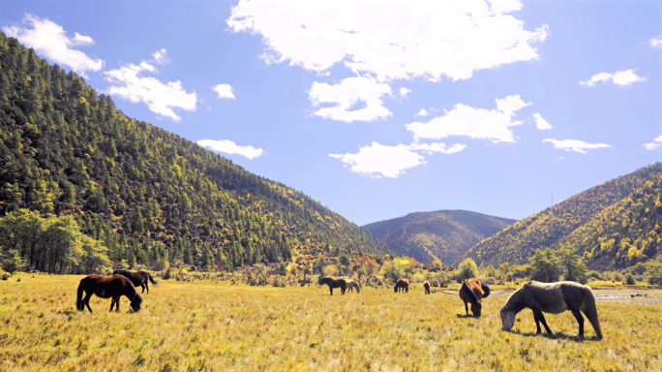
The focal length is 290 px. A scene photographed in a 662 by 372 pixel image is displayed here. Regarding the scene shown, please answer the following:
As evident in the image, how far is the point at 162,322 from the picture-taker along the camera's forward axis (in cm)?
1305

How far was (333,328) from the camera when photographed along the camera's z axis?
1385cm

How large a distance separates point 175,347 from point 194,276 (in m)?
61.0

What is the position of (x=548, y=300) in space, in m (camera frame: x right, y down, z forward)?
(9.68, 5.11, 12.70)

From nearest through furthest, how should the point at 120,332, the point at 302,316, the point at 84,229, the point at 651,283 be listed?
the point at 120,332 → the point at 302,316 → the point at 651,283 → the point at 84,229

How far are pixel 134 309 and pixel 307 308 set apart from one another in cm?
1016

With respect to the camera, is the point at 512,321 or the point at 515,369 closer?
the point at 515,369

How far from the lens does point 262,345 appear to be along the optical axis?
34.7 ft

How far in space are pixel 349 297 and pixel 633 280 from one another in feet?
251

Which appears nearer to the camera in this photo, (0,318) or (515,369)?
(515,369)

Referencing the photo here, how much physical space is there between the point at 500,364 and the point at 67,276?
48.1 meters

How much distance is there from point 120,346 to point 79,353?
109 cm

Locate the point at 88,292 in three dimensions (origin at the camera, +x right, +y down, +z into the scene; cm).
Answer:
(-1144, 500, 1345)

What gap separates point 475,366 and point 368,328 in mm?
5578

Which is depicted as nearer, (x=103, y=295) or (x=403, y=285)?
(x=103, y=295)

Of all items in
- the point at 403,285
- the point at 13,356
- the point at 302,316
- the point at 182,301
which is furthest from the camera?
the point at 403,285

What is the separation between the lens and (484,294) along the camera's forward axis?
20.8m

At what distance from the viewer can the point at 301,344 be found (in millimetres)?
11047

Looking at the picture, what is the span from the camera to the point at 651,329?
14.8 metres

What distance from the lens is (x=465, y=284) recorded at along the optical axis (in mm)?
18547

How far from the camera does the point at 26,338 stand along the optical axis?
361 inches

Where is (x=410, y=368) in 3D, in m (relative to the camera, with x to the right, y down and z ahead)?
(2.47, 5.63, 8.80)

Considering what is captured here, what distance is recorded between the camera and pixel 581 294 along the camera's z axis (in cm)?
1214
